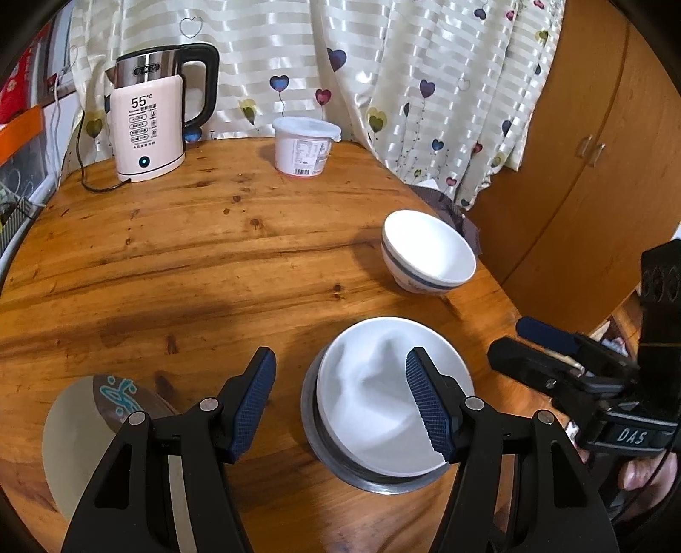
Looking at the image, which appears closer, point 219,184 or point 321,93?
point 219,184

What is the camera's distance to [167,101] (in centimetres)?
27.2

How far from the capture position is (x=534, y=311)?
31.90 inches

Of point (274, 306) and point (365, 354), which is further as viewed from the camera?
point (274, 306)

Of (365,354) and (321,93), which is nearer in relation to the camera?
(365,354)

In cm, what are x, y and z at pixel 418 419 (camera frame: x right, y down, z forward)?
(6.4, 10.8, 18.5)

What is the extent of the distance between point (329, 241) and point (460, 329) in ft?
0.63

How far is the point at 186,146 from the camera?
1.454 ft

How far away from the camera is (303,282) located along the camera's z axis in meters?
0.27

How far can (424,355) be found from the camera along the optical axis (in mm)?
109

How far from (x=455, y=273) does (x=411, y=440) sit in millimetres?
192

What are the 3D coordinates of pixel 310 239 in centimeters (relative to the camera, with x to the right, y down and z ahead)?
(-3.4, -5.7, 31.8)

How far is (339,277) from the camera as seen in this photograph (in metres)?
0.29

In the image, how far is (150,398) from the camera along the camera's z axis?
0.427 ft

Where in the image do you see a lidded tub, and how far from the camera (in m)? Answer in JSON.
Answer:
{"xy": [304, 147], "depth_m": 0.373}

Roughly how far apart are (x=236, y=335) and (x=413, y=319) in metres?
0.18

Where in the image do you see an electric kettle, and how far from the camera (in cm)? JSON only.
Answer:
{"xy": [149, 128], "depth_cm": 27.9}

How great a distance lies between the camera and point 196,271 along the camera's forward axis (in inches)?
9.71

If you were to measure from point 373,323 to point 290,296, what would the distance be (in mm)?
104
